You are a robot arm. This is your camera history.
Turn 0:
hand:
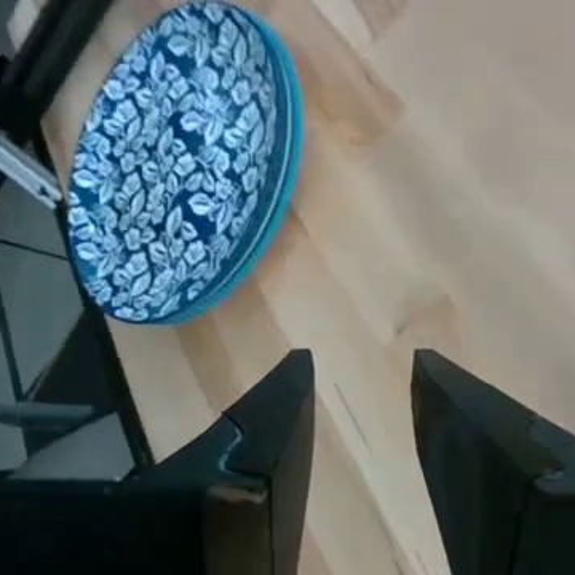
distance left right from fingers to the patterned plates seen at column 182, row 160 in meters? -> left 0.108 m
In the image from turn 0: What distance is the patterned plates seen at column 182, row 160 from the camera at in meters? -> 0.338 m
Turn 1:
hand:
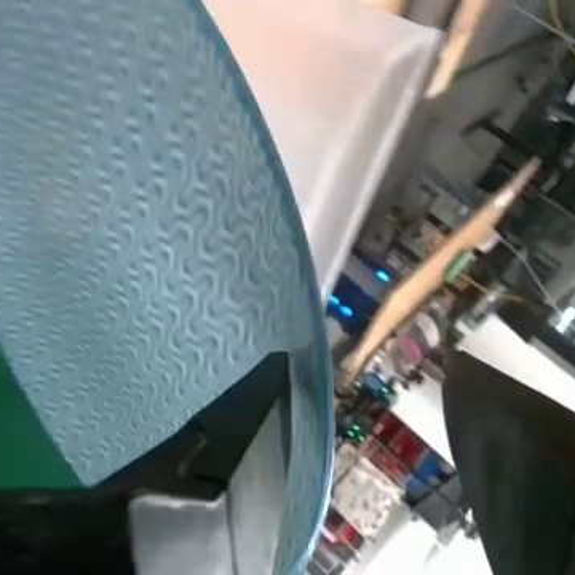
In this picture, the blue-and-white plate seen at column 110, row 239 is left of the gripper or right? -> left
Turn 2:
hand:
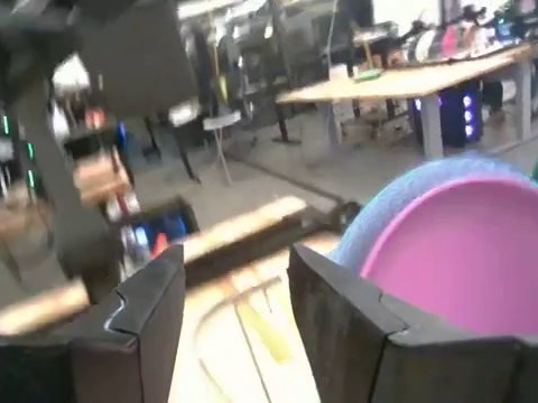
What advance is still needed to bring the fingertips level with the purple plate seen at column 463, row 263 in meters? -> 0.092 m
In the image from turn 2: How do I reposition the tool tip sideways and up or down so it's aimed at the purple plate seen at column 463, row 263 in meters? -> right 0.137 m / down 0.056 m
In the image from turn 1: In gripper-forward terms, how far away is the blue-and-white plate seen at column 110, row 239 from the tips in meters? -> 0.026 m
